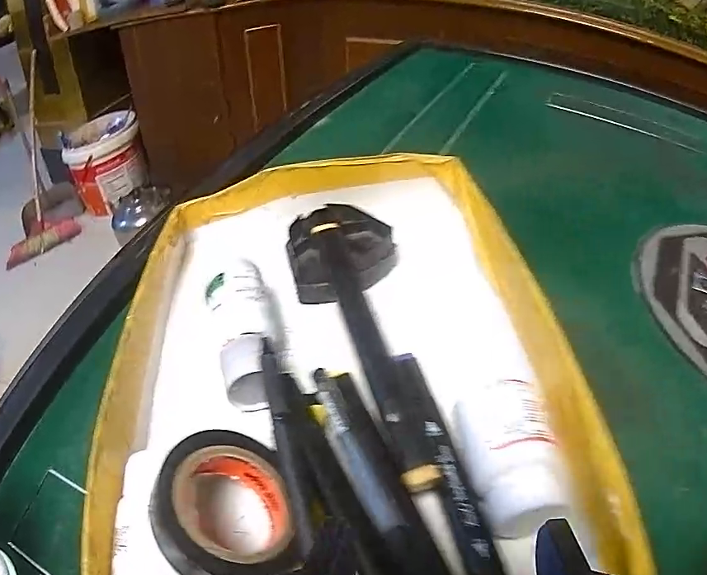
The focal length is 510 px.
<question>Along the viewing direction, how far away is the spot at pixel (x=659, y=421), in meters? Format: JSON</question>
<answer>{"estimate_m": 0.214}</answer>
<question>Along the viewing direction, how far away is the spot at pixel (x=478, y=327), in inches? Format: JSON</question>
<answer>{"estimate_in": 10.0}</answer>
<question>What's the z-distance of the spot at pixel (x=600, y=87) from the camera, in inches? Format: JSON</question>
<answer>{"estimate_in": 22.6}</answer>
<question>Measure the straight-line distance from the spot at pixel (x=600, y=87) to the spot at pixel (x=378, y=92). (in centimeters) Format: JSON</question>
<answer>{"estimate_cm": 29.3}</answer>
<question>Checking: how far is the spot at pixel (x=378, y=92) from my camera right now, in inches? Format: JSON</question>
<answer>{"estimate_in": 20.9}</answer>
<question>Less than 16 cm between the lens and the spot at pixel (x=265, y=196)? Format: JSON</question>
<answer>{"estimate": false}</answer>
